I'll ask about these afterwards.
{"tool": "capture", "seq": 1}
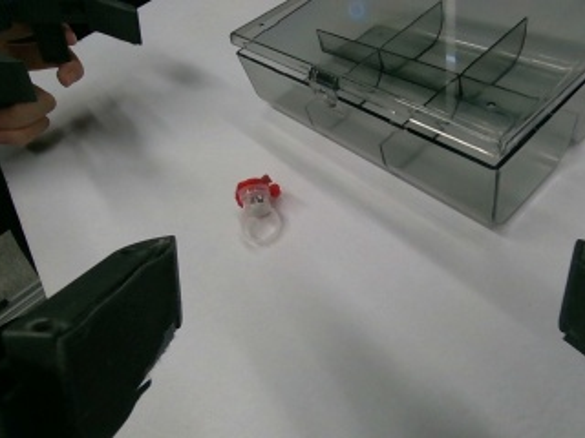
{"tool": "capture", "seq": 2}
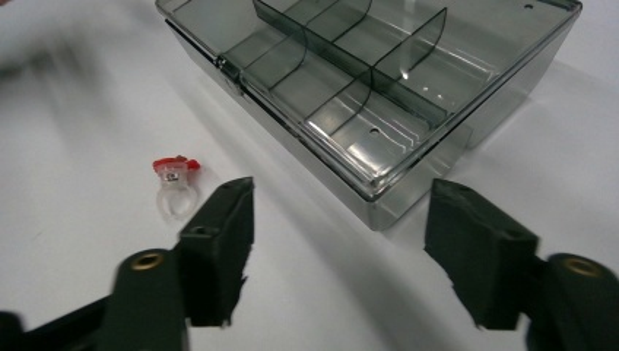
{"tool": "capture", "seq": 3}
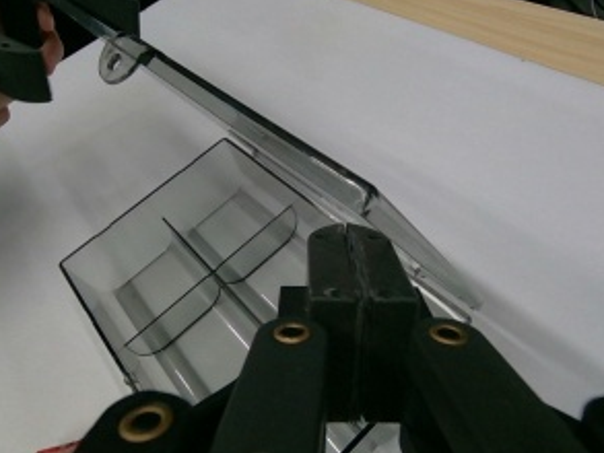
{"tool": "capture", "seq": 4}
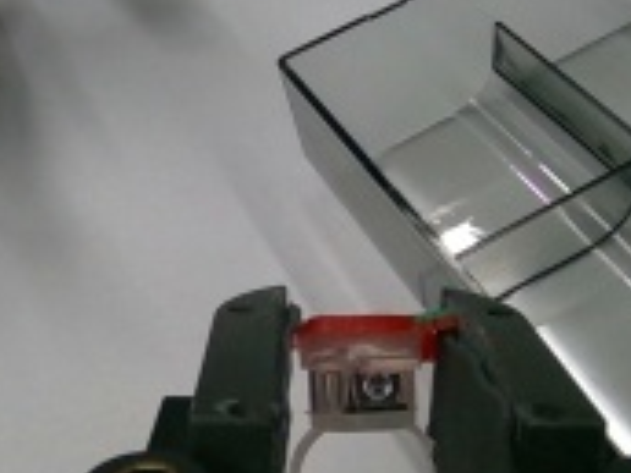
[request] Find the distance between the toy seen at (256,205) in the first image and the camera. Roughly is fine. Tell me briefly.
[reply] Around 21 cm.
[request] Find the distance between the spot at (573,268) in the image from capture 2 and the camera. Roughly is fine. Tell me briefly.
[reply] Close to 6 cm.
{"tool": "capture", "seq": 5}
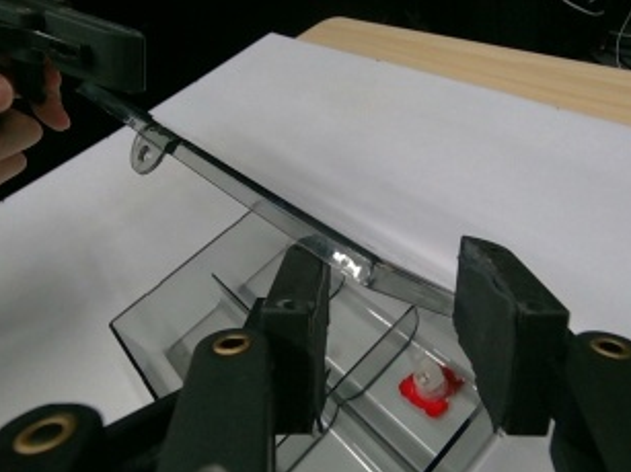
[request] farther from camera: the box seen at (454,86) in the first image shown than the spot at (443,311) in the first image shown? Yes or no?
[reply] Yes.
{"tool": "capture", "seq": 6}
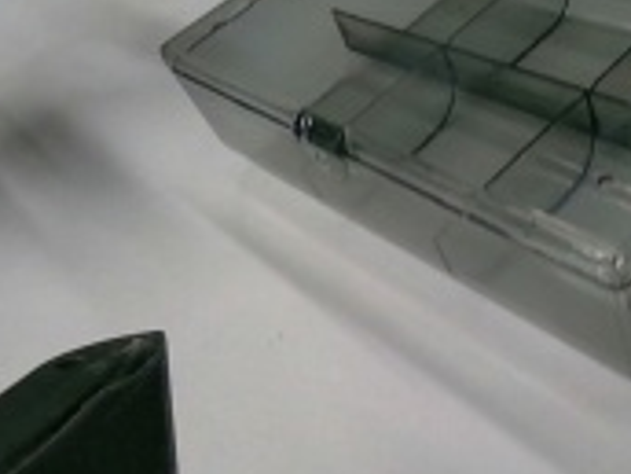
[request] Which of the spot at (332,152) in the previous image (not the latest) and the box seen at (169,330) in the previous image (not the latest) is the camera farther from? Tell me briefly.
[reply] The spot at (332,152) in the previous image (not the latest), by depth.
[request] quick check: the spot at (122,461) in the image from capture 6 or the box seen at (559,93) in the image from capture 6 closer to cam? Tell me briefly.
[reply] I'd say the spot at (122,461) in the image from capture 6.
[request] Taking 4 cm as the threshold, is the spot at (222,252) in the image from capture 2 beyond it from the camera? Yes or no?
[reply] Yes.
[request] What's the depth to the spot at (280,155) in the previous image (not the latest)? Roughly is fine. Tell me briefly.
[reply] 40 cm, roughly.
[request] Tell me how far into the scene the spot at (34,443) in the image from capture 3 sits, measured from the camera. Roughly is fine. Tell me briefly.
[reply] Estimated at 24 cm.
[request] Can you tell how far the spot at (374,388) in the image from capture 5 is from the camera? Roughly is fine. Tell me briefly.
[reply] It's 23 cm away.
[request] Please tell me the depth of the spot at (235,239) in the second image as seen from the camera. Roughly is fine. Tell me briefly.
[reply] Around 8 cm.
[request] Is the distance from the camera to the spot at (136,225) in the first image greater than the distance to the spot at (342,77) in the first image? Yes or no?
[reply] Yes.
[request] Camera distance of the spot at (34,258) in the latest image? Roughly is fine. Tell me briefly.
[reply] The camera is 32 cm from the spot at (34,258) in the latest image.
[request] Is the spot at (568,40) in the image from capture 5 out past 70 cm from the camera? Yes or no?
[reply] Yes.
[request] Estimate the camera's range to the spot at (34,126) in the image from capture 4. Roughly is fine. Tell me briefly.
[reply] About 27 cm from the camera.
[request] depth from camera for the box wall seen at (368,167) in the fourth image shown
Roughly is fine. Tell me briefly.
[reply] That's 17 cm.
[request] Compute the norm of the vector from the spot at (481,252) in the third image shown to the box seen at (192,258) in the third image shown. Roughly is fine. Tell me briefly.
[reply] Around 17 cm.
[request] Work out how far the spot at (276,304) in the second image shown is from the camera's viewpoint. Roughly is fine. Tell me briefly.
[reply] Maybe 14 cm.
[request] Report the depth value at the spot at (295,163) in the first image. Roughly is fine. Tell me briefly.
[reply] The camera is 24 cm from the spot at (295,163) in the first image.
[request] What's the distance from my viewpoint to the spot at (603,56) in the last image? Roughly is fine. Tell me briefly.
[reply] 26 cm.
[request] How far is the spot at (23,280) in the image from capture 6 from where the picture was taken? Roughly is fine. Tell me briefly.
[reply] Maybe 31 cm.
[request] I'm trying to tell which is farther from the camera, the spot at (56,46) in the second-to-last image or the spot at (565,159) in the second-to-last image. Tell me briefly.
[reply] the spot at (565,159) in the second-to-last image
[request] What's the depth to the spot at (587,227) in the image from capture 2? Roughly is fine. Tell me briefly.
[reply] Around 13 cm.
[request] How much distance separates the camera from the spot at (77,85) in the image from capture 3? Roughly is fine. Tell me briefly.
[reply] About 46 cm.
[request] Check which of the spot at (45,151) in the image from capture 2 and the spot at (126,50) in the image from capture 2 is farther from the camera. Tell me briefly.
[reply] The spot at (126,50) in the image from capture 2, by depth.
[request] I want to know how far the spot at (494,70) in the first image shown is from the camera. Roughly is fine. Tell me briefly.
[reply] It's 21 cm away.
